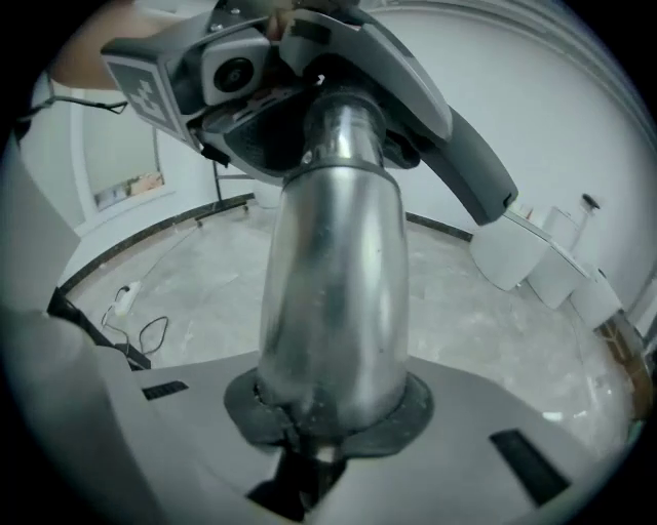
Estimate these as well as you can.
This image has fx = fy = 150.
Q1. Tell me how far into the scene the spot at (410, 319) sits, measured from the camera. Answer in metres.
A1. Depth: 0.564 metres.

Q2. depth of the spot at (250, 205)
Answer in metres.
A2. 1.806 metres, roughly.

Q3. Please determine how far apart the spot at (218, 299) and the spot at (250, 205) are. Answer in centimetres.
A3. My estimate is 164.2 centimetres.

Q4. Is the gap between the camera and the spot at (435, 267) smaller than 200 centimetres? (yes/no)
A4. Yes

